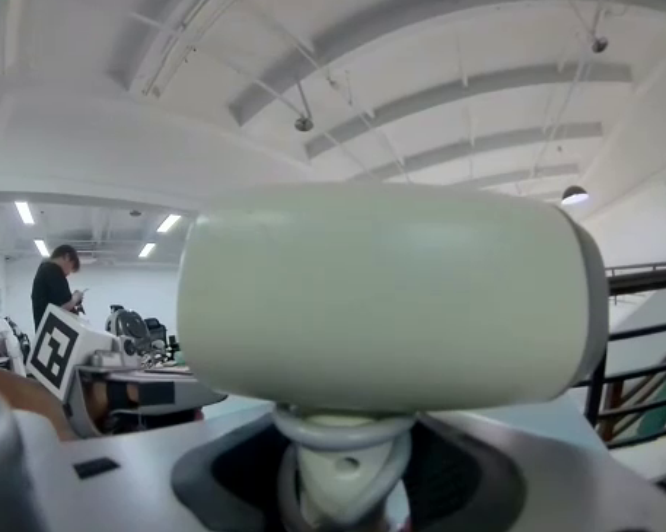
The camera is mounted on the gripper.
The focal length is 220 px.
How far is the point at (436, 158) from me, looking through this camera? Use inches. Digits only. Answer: 165.1
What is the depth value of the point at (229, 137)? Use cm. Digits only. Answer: 273.4
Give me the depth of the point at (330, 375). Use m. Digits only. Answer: 0.048
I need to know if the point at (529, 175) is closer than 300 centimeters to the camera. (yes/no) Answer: No
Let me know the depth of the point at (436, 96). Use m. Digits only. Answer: 2.745
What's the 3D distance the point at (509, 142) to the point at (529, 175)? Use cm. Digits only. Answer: 141.6
